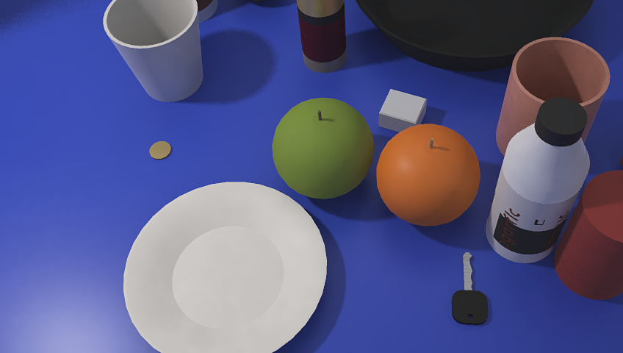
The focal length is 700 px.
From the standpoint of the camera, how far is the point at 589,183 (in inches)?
19.13

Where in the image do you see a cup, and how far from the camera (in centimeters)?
(164, 61), 61.5 centimeters

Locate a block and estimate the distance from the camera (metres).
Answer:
[402, 111], 0.620 metres

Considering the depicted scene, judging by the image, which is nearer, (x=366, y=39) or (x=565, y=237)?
(x=565, y=237)

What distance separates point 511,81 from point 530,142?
106mm

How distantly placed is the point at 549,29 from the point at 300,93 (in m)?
0.252

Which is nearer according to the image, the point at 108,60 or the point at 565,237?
the point at 565,237

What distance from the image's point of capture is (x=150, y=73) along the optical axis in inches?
24.81

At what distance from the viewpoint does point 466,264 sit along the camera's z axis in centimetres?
55.4

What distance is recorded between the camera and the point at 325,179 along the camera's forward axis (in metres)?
0.548

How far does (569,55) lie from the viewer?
0.573 meters

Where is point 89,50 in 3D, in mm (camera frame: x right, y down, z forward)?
(-229, -130, 720)

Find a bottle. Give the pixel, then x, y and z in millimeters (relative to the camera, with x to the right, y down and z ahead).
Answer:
(538,182), at (151, 4, 465)

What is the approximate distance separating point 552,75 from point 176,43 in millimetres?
324

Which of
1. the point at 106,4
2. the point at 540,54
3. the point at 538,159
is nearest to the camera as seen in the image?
the point at 538,159

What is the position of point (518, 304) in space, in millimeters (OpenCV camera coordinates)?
(158, 98, 535)

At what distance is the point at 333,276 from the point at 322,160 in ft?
0.310

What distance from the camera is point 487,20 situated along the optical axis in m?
0.697

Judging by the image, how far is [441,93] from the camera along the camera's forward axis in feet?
2.149

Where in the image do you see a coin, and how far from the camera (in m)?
(160,150), 0.639 m

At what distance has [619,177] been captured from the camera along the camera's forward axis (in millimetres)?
487
